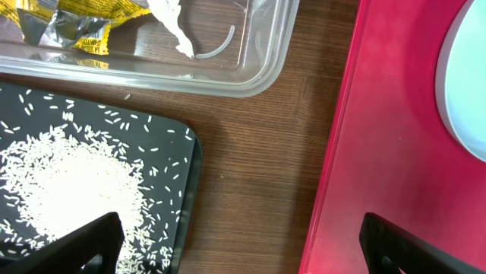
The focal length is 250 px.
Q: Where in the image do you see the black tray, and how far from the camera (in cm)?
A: (190, 189), 22.7 cm
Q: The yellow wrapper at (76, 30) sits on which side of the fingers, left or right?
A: Left
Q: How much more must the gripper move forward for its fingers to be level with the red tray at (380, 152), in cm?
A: 13.3 cm
